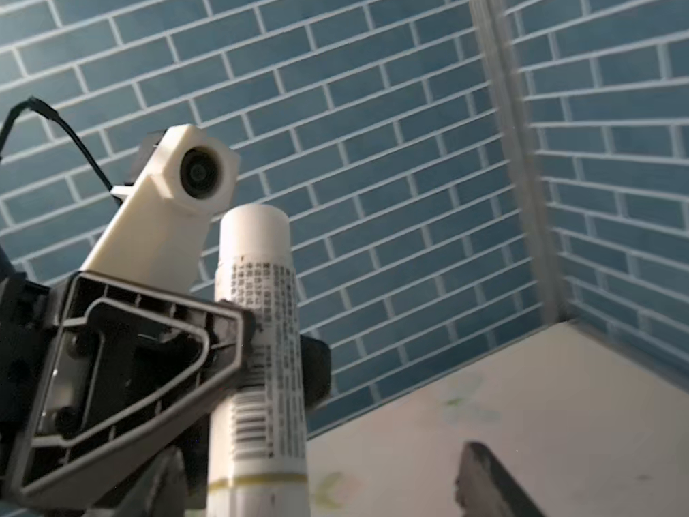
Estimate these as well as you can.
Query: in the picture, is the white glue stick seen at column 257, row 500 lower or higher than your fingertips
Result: Lower.
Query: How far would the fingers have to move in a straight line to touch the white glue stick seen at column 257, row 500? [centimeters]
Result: 2.3 centimeters.
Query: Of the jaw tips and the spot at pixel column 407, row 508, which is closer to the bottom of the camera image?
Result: The spot at pixel column 407, row 508.
